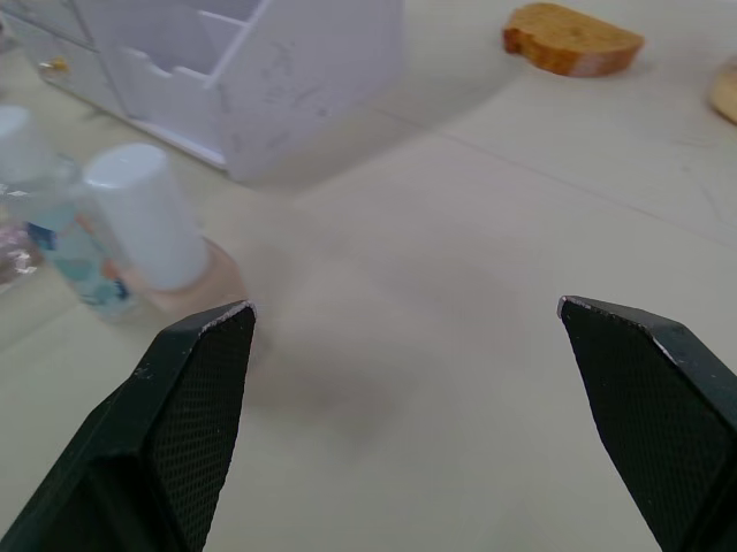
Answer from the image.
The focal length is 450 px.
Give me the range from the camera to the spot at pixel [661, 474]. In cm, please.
Estimated at 6.8 centimeters.
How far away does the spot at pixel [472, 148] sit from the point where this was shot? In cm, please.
About 31.2 centimeters from the camera.
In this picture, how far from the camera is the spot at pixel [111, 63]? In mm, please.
Approximately 304 millimeters.
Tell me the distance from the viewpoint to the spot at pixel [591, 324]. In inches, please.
Looks like 3.5 inches.
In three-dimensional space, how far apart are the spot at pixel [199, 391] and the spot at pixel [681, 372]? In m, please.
0.071 meters or so.
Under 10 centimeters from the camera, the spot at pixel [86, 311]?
No
